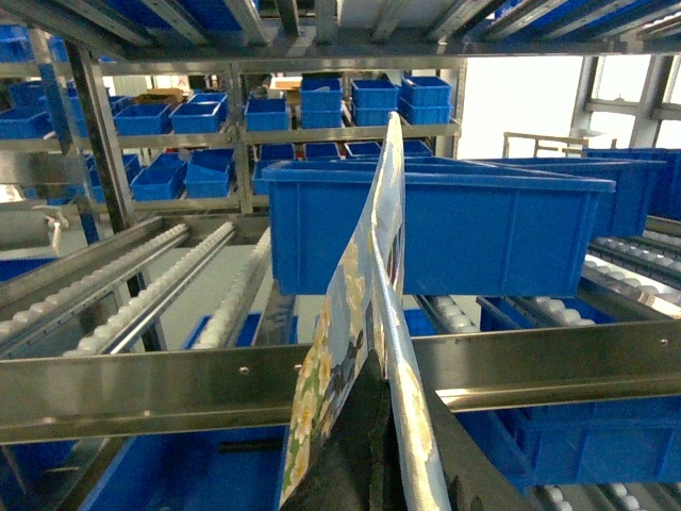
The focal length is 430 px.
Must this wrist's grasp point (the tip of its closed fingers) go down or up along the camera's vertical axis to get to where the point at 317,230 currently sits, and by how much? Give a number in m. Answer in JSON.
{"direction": "up", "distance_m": 0.069}

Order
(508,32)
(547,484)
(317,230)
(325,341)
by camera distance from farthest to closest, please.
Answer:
(508,32), (547,484), (317,230), (325,341)

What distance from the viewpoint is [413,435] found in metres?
0.069

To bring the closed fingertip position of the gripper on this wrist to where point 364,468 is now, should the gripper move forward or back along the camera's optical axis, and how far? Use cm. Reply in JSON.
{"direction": "back", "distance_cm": 3.8}

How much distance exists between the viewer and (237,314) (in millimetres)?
633

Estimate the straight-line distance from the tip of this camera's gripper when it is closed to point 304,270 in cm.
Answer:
47.9

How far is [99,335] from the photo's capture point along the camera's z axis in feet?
1.845

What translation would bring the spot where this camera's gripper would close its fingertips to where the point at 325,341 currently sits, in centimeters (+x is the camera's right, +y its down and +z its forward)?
(-1.9, 0.6, 5.7)

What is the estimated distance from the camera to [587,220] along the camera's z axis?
22.41 inches

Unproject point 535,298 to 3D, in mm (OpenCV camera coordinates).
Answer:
(283, 51, 648)

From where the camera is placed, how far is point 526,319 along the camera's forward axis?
0.725 m

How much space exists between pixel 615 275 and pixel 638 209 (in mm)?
364

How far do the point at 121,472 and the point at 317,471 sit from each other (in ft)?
3.327

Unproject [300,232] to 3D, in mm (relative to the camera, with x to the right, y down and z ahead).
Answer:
(-66, -43, 560)

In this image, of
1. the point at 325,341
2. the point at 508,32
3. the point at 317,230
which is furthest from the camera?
the point at 508,32

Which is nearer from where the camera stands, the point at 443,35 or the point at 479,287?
the point at 479,287

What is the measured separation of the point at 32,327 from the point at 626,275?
3.059ft

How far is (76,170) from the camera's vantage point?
105.6 cm

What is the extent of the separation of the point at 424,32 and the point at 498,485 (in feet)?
3.929

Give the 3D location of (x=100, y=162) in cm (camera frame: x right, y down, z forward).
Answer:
(-64.0, -26.3, 107.4)

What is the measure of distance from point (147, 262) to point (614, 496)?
1.211 metres

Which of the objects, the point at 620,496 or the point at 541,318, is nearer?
the point at 541,318

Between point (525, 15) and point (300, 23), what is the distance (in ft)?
1.689

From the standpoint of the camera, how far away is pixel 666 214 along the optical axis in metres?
1.028

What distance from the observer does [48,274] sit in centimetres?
80.8

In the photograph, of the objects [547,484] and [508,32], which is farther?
[508,32]

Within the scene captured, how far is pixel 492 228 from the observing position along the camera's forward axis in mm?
568
